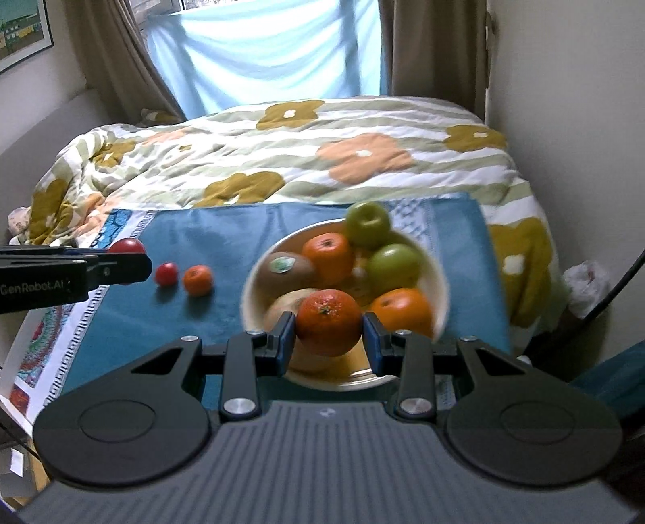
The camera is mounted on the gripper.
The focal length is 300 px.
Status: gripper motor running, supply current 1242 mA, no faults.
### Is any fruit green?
Yes, some is green.

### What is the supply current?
1242 mA

### depth from camera for the blue cloth at (x=226, y=238)
16.0 inches

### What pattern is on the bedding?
It has large mustard and peach flowers over pale green and white stripes.

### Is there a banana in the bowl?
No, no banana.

